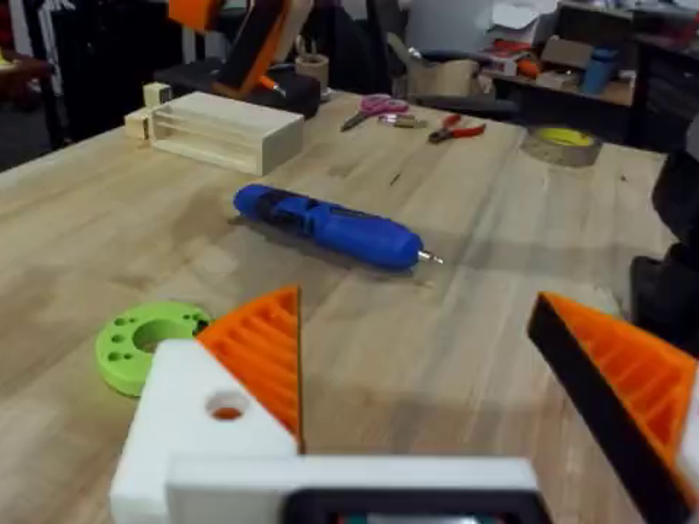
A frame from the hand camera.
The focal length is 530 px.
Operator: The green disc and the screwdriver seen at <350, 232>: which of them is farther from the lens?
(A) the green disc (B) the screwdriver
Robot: B
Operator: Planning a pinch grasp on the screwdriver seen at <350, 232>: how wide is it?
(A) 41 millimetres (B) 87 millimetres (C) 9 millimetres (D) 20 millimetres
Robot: A
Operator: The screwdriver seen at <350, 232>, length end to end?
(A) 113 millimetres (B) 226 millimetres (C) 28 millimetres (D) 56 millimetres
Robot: B
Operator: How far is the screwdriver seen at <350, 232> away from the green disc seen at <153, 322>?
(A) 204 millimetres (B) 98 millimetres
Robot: A
